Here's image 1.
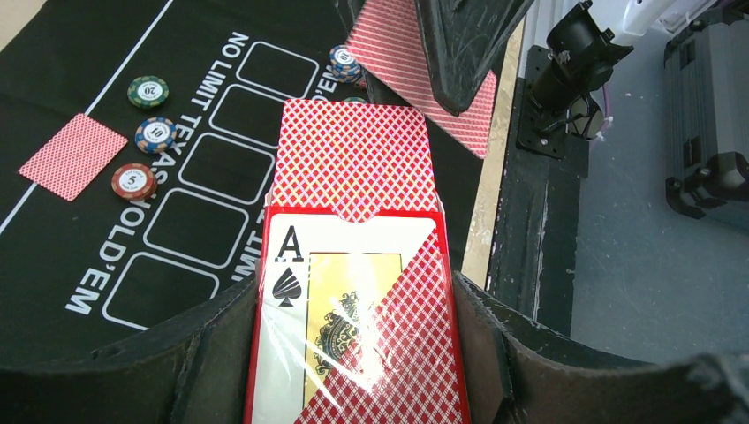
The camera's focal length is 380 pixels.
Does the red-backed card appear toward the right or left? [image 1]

left

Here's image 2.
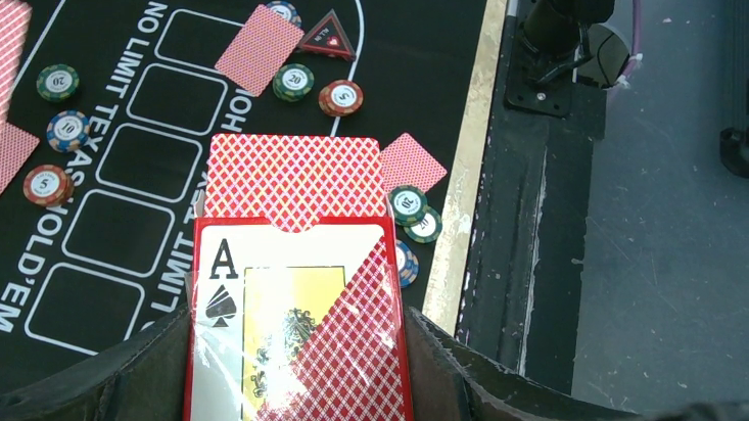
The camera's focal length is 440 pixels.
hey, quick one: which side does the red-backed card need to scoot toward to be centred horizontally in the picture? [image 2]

right

